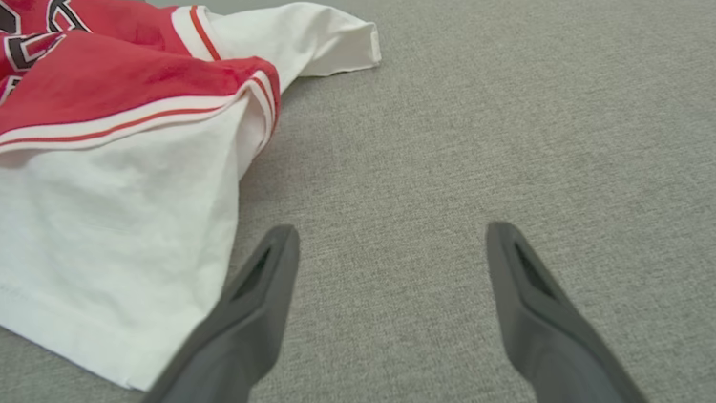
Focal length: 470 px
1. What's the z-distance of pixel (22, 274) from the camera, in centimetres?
Around 19.7 cm
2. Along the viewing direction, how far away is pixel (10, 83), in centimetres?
Around 27.0 cm
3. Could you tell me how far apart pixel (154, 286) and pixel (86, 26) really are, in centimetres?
Around 20.8 cm
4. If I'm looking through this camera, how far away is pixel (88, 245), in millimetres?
Around 199 mm
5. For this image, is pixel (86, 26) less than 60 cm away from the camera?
Yes
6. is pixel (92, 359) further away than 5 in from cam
Yes
